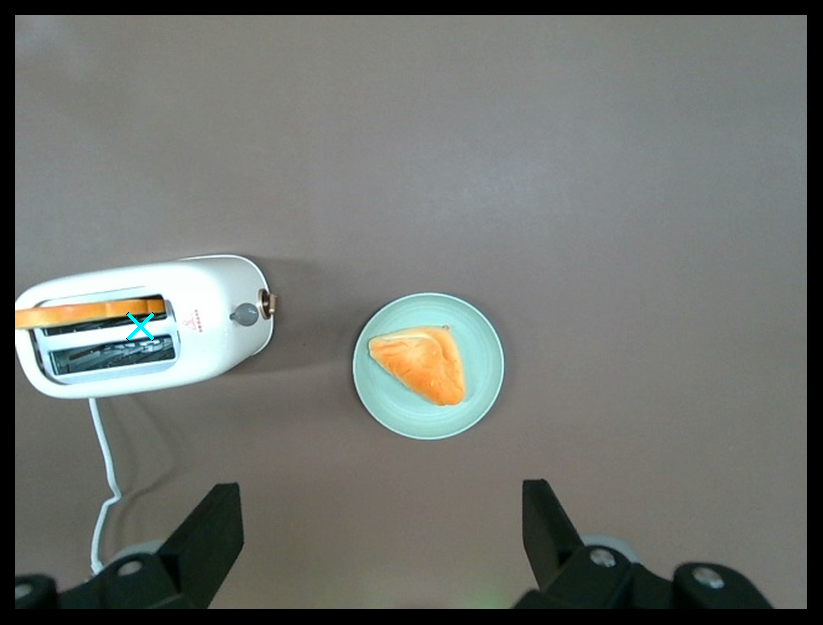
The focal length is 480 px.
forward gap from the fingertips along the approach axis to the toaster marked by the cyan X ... 0.333 m
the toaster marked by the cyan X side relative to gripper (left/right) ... left
